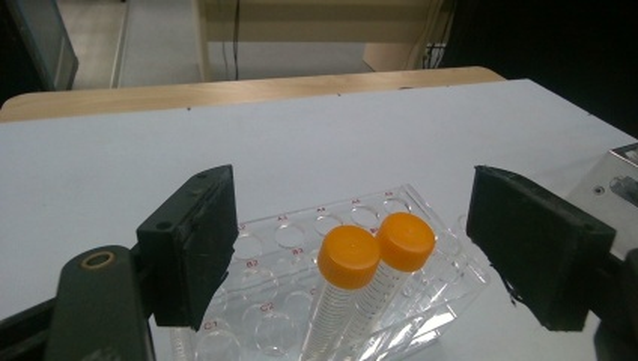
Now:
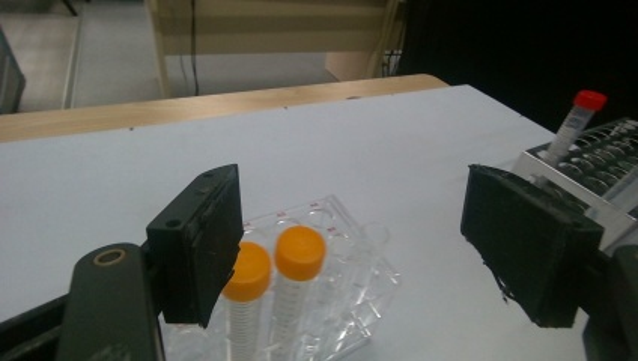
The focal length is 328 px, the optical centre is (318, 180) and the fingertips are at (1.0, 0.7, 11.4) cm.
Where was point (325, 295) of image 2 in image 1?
[412, 289]
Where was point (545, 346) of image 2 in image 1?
out of view
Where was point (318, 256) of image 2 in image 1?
[428, 245]
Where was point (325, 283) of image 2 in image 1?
[416, 276]
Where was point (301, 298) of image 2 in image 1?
[395, 290]
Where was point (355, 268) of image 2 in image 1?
[439, 262]
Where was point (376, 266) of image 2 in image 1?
[462, 263]
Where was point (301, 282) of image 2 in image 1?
[404, 272]
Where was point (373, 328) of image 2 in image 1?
[445, 328]
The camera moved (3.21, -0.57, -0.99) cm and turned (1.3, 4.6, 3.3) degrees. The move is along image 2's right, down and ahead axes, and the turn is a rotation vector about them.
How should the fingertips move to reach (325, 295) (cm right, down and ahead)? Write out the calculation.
In image 1: (412, 289)
Lens distortion: small
Corrected for the turn = (412, 289) rotated by (-1.3, -4.6, -3.3) degrees = (391, 290)
Shift in x = 391 − 325 = 66 px
Pixels from centre = 391 − 318 = 73 px
Depth = (focal length × move right − pixels from centre × move ahead) ÷ shift = (328 × 3.21 − 73 × (-0.99)) ÷ 66 = (1052.88 − (-72.27)) ÷ 66 = 1125.15 ÷ 66 = 17.0 cm
Right of the camera = (x − centre x) × depth ÷ focal length = (325 − 318) × 17.0 ÷ 328 = 0.4 cm
Down from the camera = (y − centre y) × depth ÷ focal length = (295 − 180) × 17.0 ÷ 328 = 6.0 cm
From the fingertips = (right, down, depth) − fingertips = (0.4, 6.0, 17.0) − (1.0, 0.7, 11.4) = (-0.6, 5.3, 5.6) cm
Is that point where the fingertips would close? no
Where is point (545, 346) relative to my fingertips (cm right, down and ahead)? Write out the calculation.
In image 1: out of view, so can't triangulate
Depth by eye ≈ 24.5 cm
Right of the camera ≈ 17.1 cm
Down from the camera ≈ 12.6 cm
From the fingertips = (right, down, depth) − fingertips = (17.1, 12.6, 24.5) − (1.0, 0.7, 11.4) = (16.1, 11.9, 13.1) cm
Is that point where the fingertips would close? no
